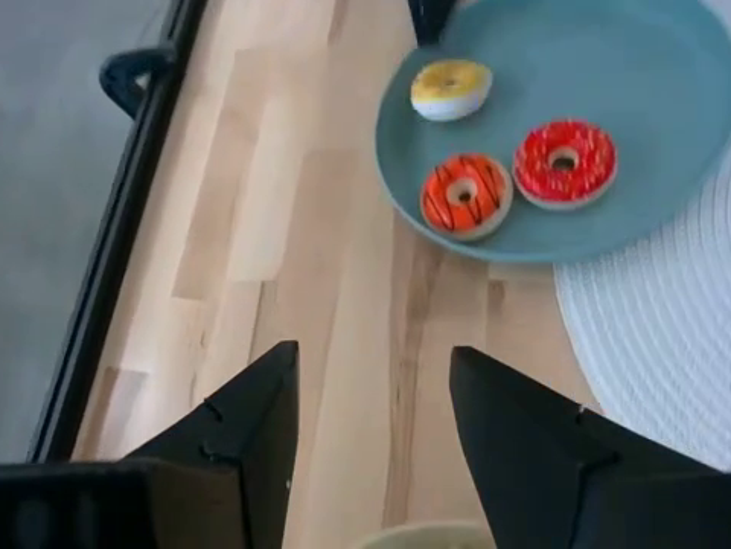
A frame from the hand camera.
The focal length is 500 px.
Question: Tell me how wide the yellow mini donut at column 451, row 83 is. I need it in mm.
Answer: 45 mm

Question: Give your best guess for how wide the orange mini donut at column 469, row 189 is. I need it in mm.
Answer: 48 mm

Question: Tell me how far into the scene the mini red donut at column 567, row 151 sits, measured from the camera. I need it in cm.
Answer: 25.9 cm

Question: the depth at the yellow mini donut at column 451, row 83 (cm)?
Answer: 29.2 cm

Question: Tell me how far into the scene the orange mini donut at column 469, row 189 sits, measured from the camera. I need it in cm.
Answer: 26.9 cm

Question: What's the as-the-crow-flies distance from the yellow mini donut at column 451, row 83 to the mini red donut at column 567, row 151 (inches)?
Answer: 3.1 in

